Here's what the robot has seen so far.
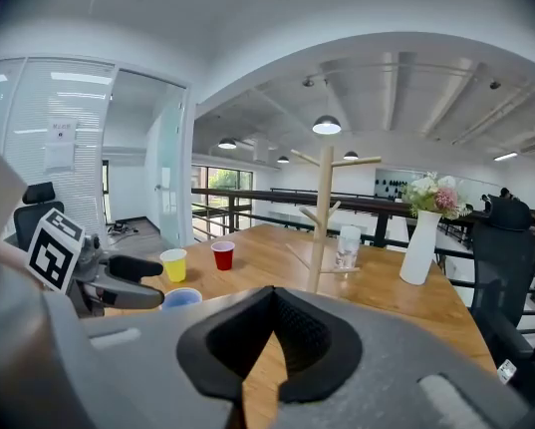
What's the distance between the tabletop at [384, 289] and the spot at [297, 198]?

0.79 m.

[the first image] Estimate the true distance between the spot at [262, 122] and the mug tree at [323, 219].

5.22 m.

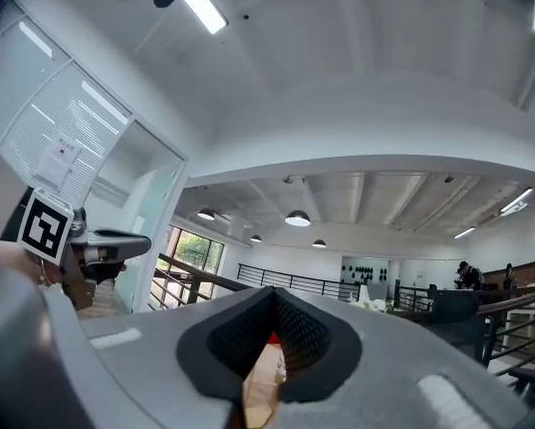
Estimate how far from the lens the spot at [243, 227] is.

5.19 m.

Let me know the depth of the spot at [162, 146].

1.64 m.

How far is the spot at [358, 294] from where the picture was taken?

4.91 m.

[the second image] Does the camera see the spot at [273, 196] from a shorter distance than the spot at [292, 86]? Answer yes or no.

No.

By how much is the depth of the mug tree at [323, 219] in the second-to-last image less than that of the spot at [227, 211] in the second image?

5.28 m.

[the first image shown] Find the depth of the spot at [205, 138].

4.08 m.

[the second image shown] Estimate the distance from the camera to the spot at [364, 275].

5.16 m.

